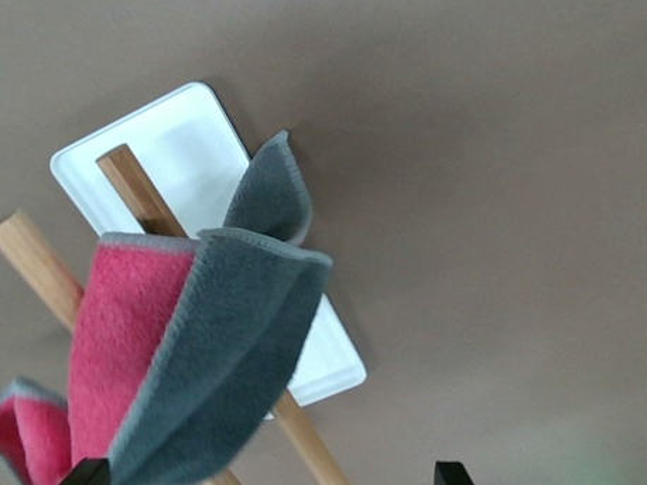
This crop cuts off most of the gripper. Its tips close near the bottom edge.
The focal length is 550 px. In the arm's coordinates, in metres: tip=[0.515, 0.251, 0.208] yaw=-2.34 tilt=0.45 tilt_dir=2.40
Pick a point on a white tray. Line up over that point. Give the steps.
White tray: pixel (181, 135)
Going straight down, the gripper lands at: (281, 299)
Gap right in the image ≈ -0.059 m
Gap up in the image ≈ 0.042 m
Image right, in the arm's axes = (cos(yaw), sin(yaw)) = (cos(-2.34), sin(-2.34)) = (-0.696, -0.718)
Image up, in the arm's axes = (-sin(yaw), cos(yaw)) = (0.718, -0.696)
Move = gap right * image right + gap up * image up = -0.059 * (-0.696, -0.718) + 0.042 * (0.718, -0.696) = (0.071, 0.013) m
Target = tip + move = (0.515, 0.251) + (0.071, 0.013) = (0.586, 0.264) m
Distance to move = sqrt(0.071^2 + 0.013^2) = 0.072 m
Lined up before the move (within 0.02 m)? 0.072 >= 0.02, so no
